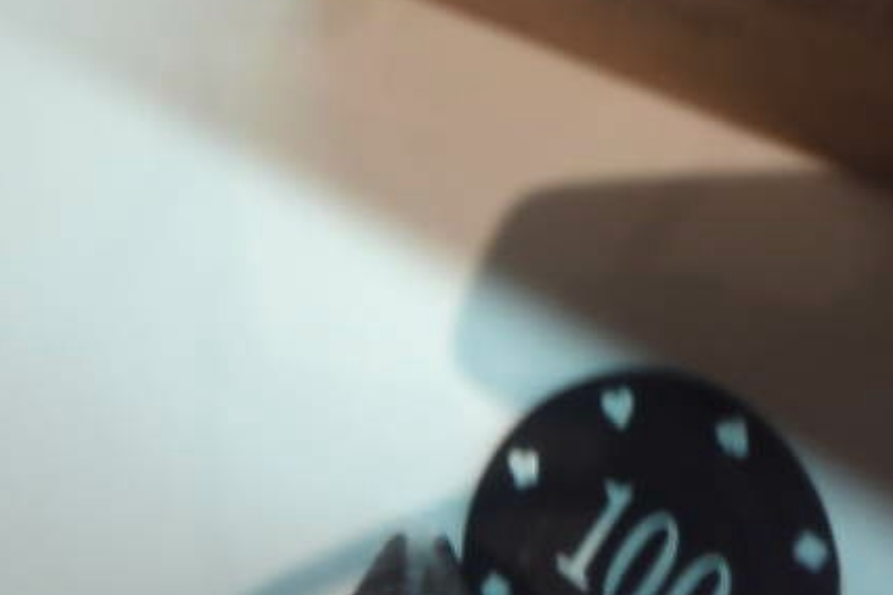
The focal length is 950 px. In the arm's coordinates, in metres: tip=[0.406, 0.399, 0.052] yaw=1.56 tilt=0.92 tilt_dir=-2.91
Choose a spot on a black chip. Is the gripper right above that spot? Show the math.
Black chip: pixel (648, 533)
Where the gripper would land: (444, 537)
Offset right in the image ≈ 0.023 m
Offset up in the image ≈ 0.001 m
Image right, in the arm's axes = (cos(yaw), sin(yaw)) = (cos(1.56), sin(1.56)) = (0.011, 1.000)
Image up, in the arm's axes = (-sin(yaw), cos(yaw)) = (-1.000, 0.011)
Move = offset right × image right + offset up × image up = 0.023 × (0.011, 1.000) + 0.001 × (-1.000, 0.011) = (-0.001, 0.023) m
New position = tip + move = (0.406, 0.399) + (-0.001, 0.023) = (0.405, 0.422) m
Length of the move = √((-0.001)² + 0.023²) = 0.023 m
Lined up (within 0.02 m)? 0.023 ≥ 0.02, so no
